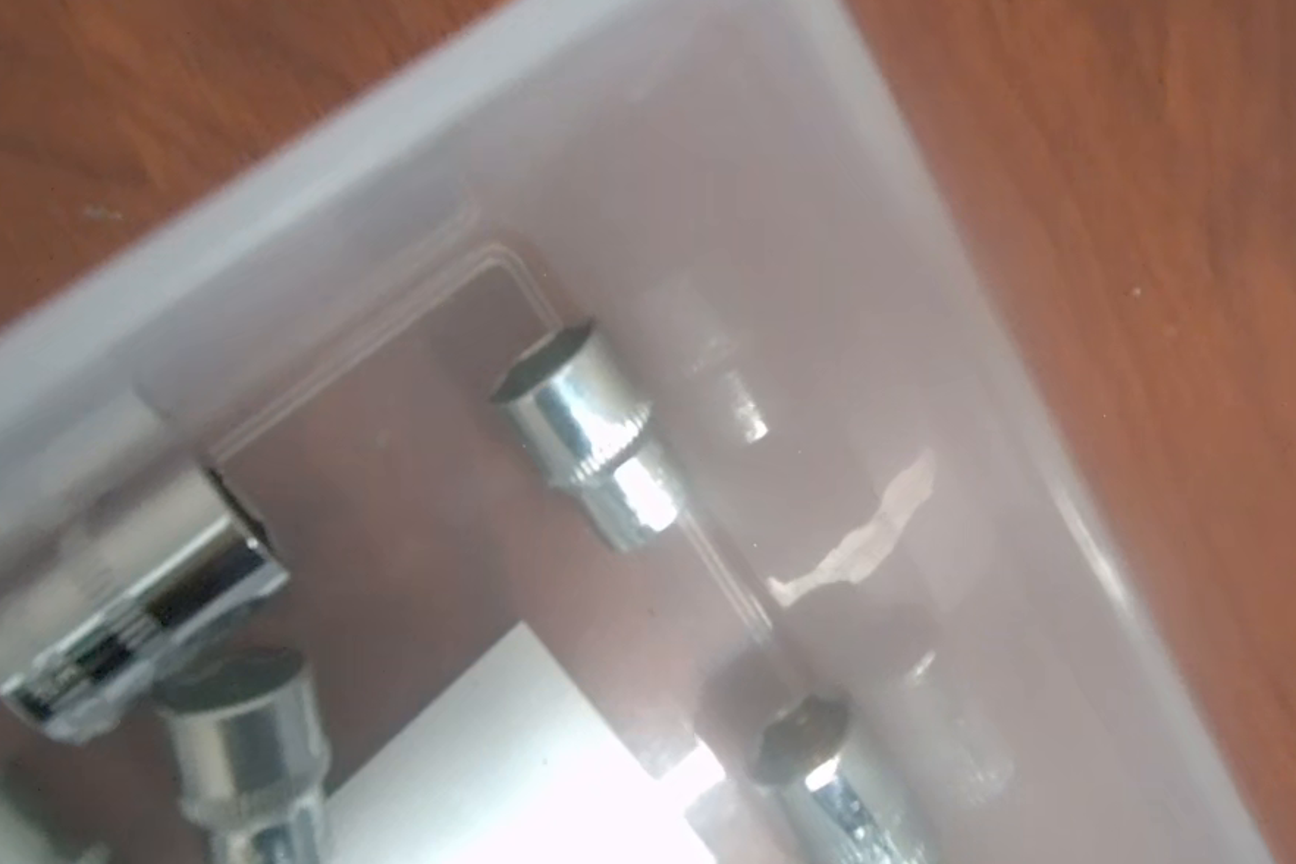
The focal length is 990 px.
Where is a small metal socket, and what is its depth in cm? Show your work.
Position in the image: (580, 415)
Endpoints: (534, 348), (662, 532)
Apparent span = √((662 - 534)² + (532 - 348)²) = 224 px
True span ≈ 2.7 cm
Depth = focal length · true span / apparent span = 990 · 2.7 / 224 = 11.9 cm
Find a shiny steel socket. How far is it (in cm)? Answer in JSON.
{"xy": [237, 709], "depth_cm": 10.3}
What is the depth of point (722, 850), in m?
0.141
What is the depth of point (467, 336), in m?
0.123
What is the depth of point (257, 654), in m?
0.114
